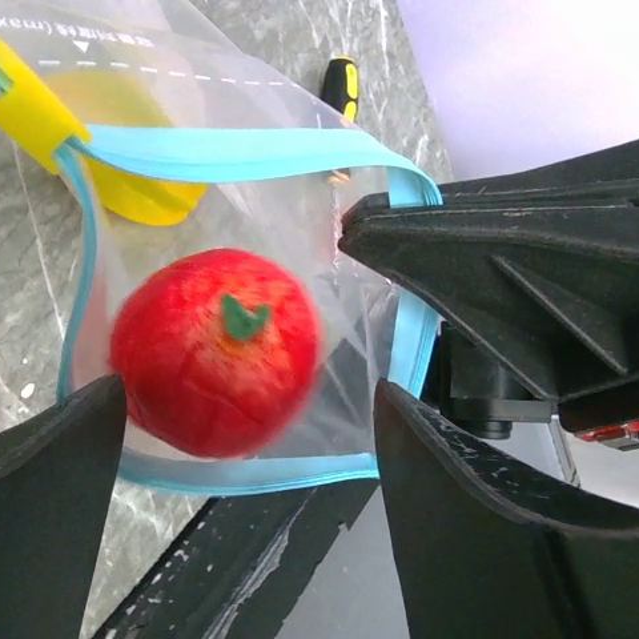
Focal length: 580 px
the red fruit depth along approach from the fingertips (millimetres):
11
the red fruit lateral offset from the gripper axis (millimetres):
8 left
